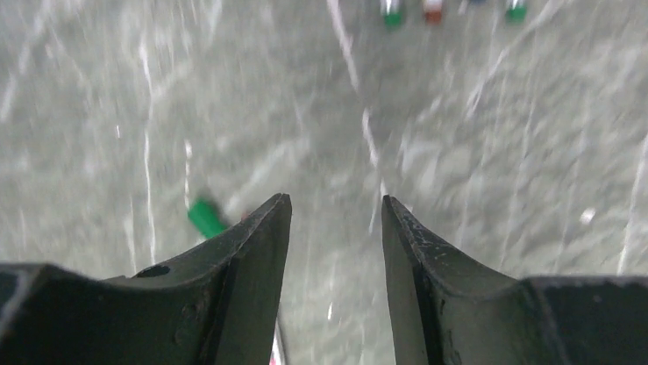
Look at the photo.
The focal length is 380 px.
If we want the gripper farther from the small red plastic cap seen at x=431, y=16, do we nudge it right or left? left
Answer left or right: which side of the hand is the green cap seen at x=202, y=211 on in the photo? left
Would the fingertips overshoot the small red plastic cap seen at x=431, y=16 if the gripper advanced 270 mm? yes
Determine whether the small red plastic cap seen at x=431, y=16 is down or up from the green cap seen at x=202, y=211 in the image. up
